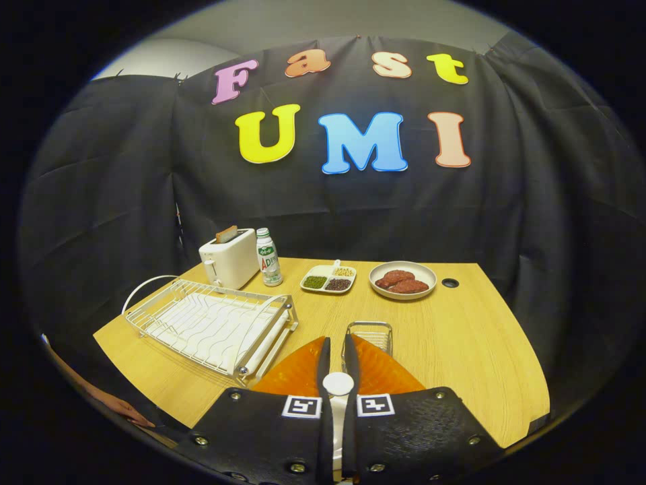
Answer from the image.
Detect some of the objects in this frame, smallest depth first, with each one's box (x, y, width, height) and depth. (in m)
1. white wire dish rack: [124, 279, 175, 108], 0.427 m
2. white toaster: [199, 228, 60, 62], 0.591 m
3. brown meat patty: [388, 279, 41, 15], 0.592 m
4. white green bottle: [256, 228, 27, 58], 0.631 m
5. brown meat patty: [375, 270, 40, 19], 0.650 m
6. white bowl: [369, 261, 68, 39], 0.664 m
7. white divided plate: [300, 260, 57, 34], 0.726 m
8. blue letter: [318, 112, 90, 62], 0.746 m
9. orange letter: [428, 112, 43, 56], 0.749 m
10. yellow letter: [235, 104, 65, 60], 0.785 m

